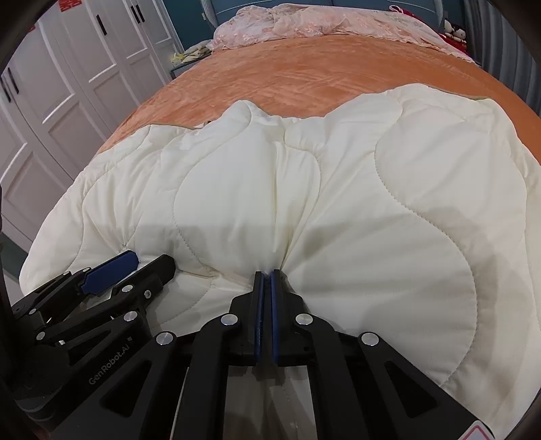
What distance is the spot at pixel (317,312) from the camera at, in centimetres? 9.4 cm or so.
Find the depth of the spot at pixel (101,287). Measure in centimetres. 11.3 cm.
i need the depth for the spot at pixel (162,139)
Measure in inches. I'd estimate 7.2 in.
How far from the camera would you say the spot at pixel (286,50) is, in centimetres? It's roughly 55.6 cm from the lens.
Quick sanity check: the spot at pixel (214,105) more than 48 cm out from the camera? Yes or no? no
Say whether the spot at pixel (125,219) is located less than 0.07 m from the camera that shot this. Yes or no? no
